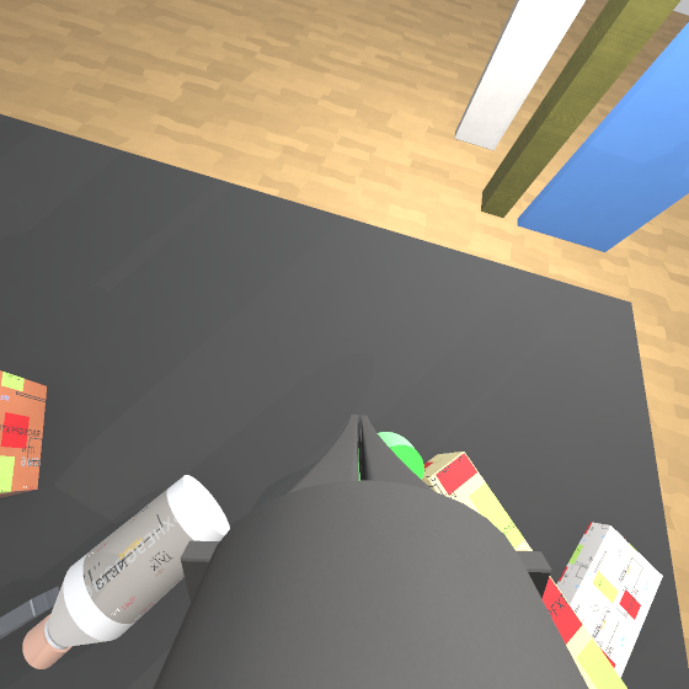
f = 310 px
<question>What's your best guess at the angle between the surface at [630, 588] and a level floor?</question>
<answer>About 0 deg</answer>
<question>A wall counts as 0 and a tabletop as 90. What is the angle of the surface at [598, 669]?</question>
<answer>About 90 deg</answer>
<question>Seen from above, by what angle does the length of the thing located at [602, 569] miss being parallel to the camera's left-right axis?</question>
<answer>About 43 deg</answer>
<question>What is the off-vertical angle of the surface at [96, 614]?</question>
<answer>About 70 deg</answer>
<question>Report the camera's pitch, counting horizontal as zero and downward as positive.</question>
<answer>About 67 deg</answer>
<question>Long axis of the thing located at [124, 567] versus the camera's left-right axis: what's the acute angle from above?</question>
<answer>About 42 deg</answer>
